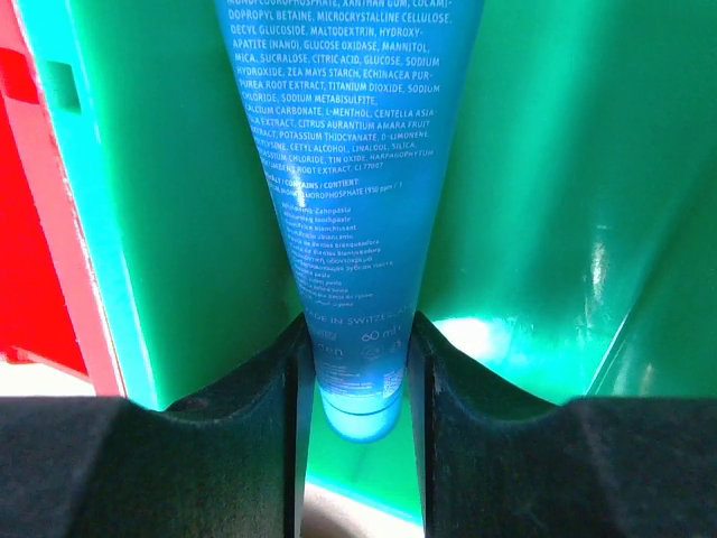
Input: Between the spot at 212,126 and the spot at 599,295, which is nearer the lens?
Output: spot at 212,126
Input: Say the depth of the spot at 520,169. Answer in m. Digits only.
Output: 0.116
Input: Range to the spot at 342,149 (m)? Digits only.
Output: 0.079
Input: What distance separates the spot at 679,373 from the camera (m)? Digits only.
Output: 0.126
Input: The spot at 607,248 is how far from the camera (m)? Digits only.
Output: 0.119
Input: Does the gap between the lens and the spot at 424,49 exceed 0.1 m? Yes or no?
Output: No
